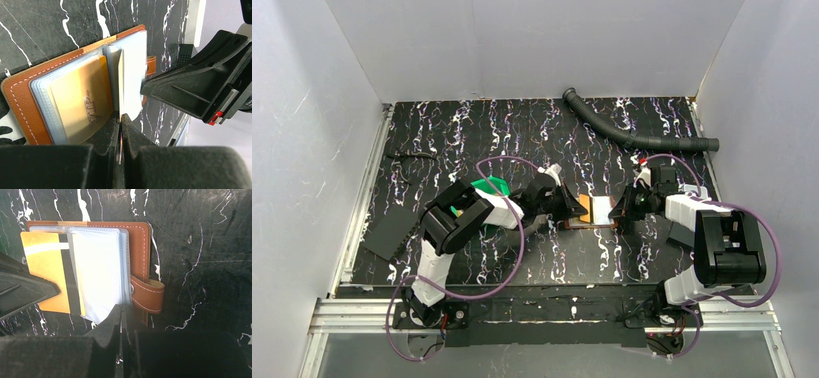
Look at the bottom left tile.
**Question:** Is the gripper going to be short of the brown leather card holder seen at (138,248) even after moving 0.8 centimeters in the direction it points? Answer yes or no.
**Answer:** Yes

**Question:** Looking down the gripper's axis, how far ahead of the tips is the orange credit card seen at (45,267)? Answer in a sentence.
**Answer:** Projected onto the approach axis, the distance from the fingertips to the orange credit card seen at (45,267) comes to 3.6 centimeters.

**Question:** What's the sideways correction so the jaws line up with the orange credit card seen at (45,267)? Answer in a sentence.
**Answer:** In the left-right direction, the orange credit card seen at (45,267) is displaced from the claw by 6.7 centimeters to the left.

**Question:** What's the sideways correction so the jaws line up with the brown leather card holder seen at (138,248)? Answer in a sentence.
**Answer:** Lining my fingers up with the brown leather card holder seen at (138,248) takes a sideways move of 1.9 centimeters to the right.

